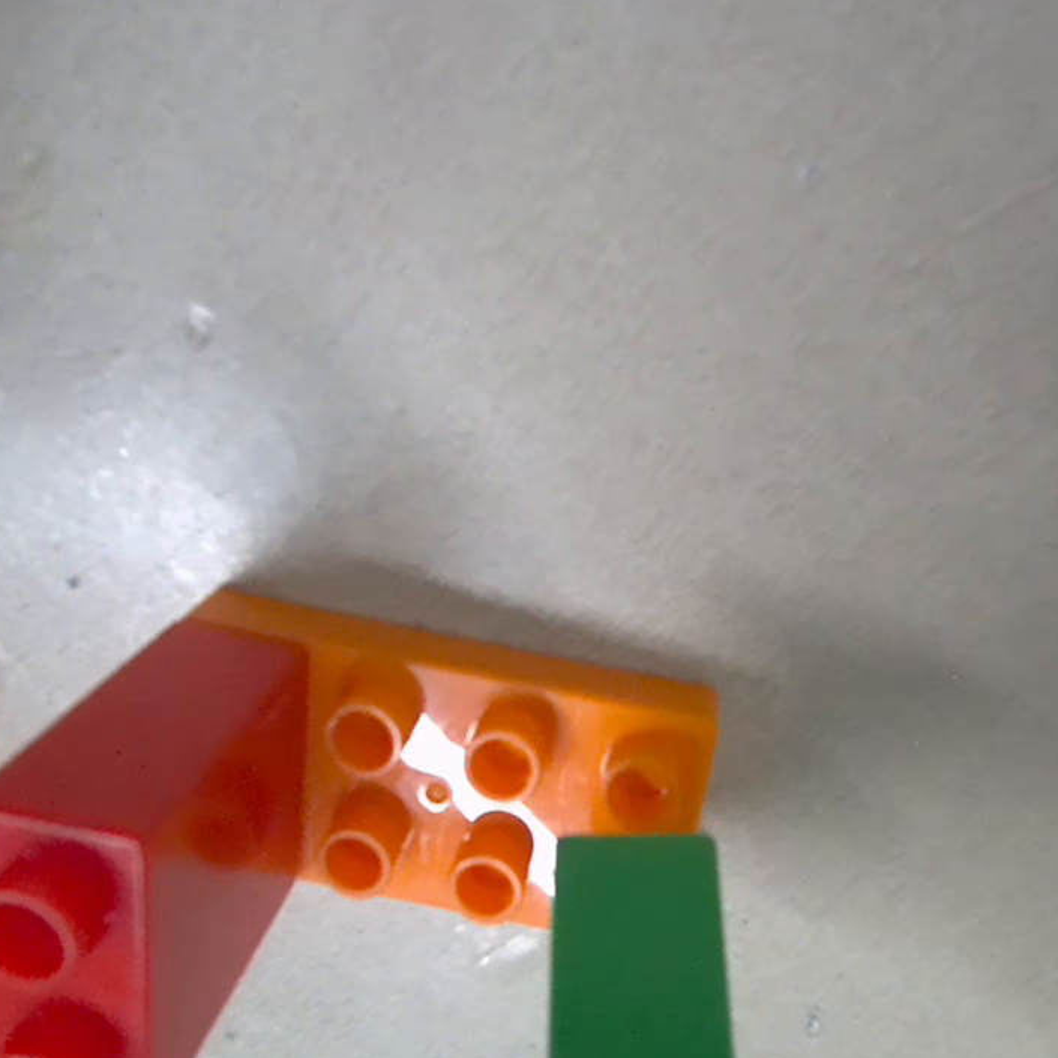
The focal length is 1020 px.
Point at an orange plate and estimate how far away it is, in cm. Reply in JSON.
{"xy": [479, 754], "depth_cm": 11.9}
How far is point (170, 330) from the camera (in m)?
0.116
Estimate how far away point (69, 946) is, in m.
0.087
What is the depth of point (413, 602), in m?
0.127
